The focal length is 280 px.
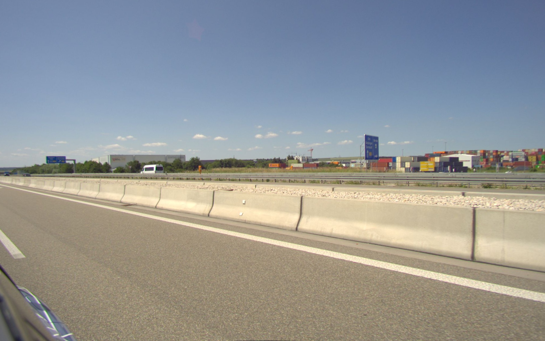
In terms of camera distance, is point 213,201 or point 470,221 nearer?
point 470,221

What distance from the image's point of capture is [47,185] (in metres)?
24.7

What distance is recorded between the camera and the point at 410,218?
17.6 feet

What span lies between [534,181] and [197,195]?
67.2 ft

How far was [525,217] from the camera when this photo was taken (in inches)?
170

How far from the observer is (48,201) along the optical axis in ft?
49.0

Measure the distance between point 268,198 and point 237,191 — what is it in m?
2.58

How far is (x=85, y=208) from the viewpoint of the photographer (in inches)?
461

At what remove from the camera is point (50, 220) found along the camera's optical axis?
8.78 m

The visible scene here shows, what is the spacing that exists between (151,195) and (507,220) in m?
11.6

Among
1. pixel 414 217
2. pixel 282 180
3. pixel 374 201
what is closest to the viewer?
pixel 414 217

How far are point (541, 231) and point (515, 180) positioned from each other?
18.3 metres

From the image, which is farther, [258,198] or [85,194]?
[85,194]

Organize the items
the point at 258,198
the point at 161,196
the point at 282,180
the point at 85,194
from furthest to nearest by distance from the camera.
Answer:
the point at 282,180 > the point at 85,194 > the point at 161,196 > the point at 258,198

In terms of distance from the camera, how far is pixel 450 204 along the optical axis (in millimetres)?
5024

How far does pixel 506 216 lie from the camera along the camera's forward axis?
4.44 meters

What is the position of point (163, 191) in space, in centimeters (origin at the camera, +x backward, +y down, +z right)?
(-1140, 87, -422)

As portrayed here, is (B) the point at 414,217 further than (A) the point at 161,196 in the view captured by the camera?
No

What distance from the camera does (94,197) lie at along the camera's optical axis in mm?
16127

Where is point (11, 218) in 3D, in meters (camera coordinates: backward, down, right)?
(-9.43, 1.57, -8.55)

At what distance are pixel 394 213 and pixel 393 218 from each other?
0.09 meters

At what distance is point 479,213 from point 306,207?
3389 mm

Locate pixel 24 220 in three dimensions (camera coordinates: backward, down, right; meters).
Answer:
(-9.05, 1.57, -7.78)
